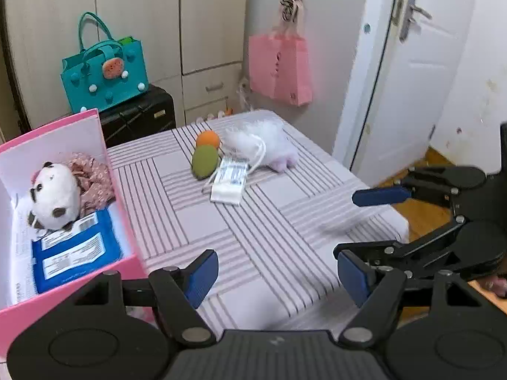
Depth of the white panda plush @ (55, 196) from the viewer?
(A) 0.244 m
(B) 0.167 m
A
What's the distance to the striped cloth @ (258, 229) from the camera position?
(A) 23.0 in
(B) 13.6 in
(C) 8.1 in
B
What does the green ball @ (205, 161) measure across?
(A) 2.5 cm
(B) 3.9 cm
B
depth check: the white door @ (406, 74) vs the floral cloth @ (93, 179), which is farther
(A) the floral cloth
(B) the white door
B
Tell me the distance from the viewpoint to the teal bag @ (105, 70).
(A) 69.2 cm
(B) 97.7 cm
A
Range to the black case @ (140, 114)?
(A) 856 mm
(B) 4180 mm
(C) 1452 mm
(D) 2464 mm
A
